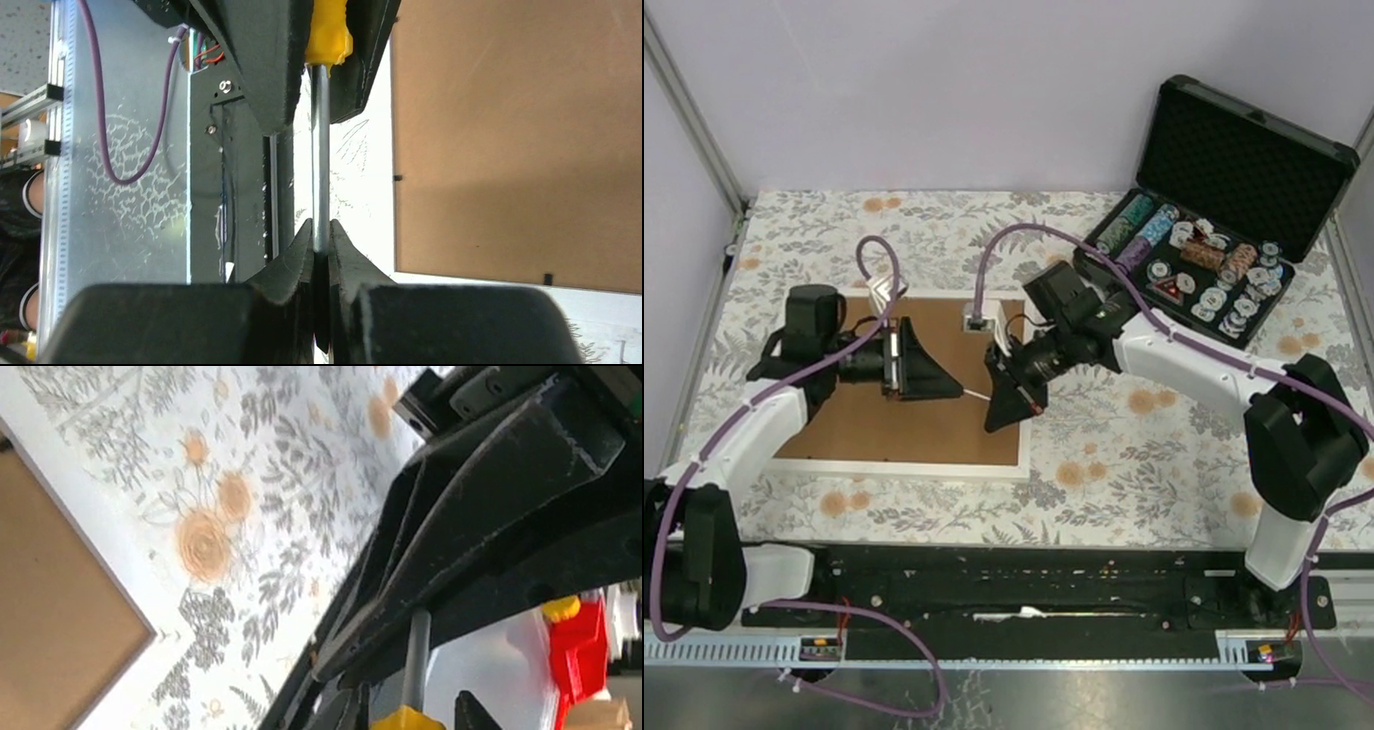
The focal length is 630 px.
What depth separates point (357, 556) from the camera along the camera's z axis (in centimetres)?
51.6

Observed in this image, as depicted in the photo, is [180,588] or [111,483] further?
[180,588]

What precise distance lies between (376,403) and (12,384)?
0.360 metres

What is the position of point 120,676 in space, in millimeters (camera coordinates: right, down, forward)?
(-86, 57, 286)

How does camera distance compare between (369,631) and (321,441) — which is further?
(321,441)

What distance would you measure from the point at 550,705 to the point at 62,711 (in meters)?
0.916

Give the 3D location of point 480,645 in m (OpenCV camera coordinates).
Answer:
(0.194, 0.118, 0.739)

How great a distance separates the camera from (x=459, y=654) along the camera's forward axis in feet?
2.232

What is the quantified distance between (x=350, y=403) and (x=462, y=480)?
0.392 m

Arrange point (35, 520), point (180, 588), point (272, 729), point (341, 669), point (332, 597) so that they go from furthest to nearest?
point (332, 597) > point (272, 729) > point (180, 588) > point (35, 520) > point (341, 669)

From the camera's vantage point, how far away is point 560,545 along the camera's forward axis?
15.2 cm

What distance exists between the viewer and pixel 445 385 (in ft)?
0.648

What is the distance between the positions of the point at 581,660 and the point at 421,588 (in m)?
0.962

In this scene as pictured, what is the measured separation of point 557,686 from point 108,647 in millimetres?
943

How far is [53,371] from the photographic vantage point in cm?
30.8

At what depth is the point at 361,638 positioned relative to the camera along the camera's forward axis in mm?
190

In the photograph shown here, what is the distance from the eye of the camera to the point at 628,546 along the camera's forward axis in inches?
5.56

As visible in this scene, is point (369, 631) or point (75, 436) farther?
point (75, 436)

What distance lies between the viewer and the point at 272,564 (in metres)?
0.424

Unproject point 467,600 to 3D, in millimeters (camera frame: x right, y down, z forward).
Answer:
(42, 15, 174)

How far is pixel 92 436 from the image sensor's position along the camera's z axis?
32.1cm

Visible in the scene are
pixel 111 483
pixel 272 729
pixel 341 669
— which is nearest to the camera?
pixel 341 669

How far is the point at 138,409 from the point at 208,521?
0.229 feet
